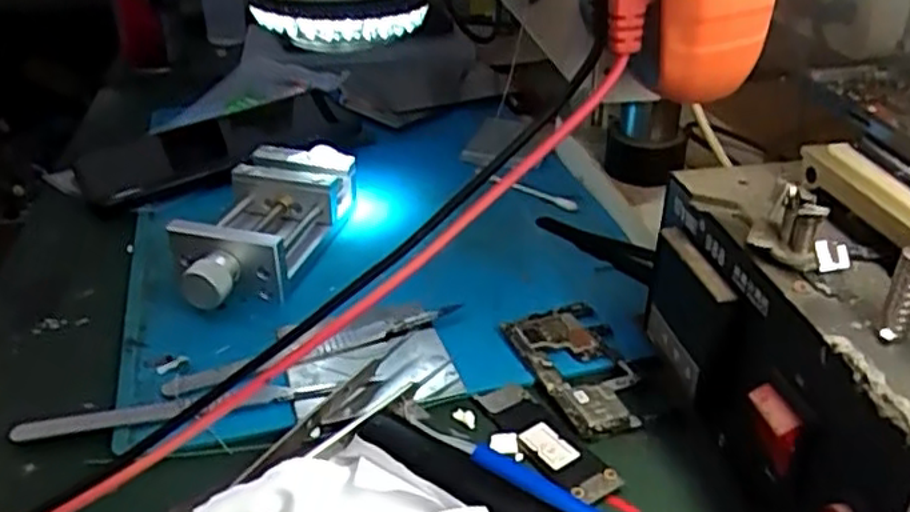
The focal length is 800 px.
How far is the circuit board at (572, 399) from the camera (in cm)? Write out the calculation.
Edge pixels: (539, 313), (631, 429)
Physical size ~ 6.2 cm
Size in the image = sqrt((631 - 539)**2 + (429 - 313)**2) = 148 px
Depth = focal length * physical size / size in the image = 800 * 6.2 / 148 = 33.5 cm
